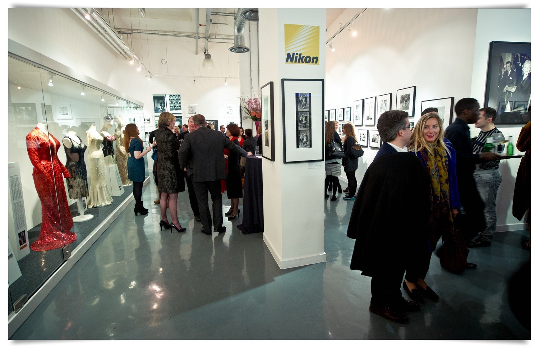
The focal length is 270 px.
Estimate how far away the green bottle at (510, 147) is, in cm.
269.9
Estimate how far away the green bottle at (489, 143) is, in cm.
293.6
